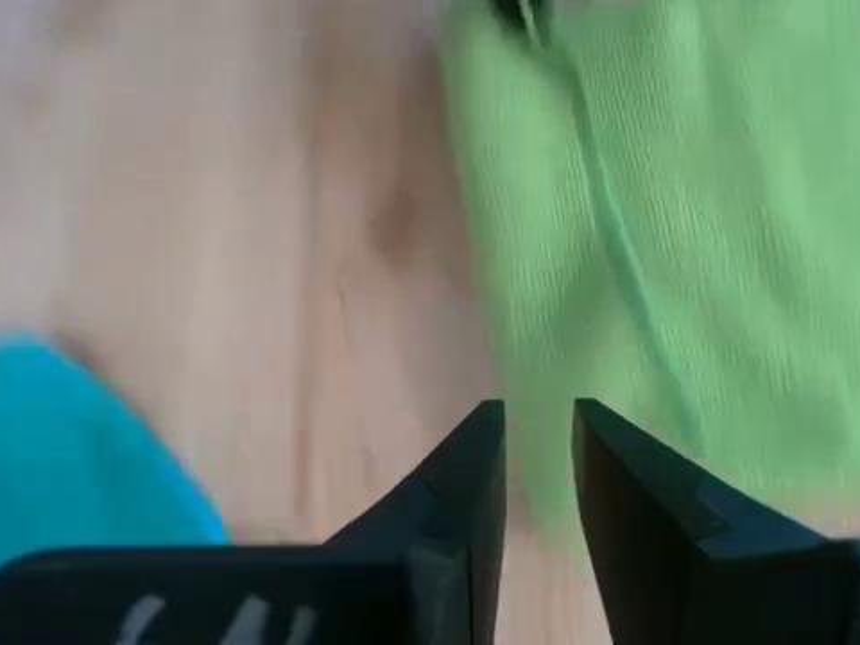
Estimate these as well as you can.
1. The teal towel seen at <33, 450> doesn't move. Which way, right or left, does the lime towel seen at <767, 235> need to travel in the image to reach it?
Left
2. Which way does the lime towel seen at <767, 235> have to go in the picture to reach the teal towel seen at <33, 450>? Up or down?
Down
3. Will moving the gripper forward by 10 cm undershoot the teal towel seen at <33, 450> at the fingertips? Answer yes or no.
No
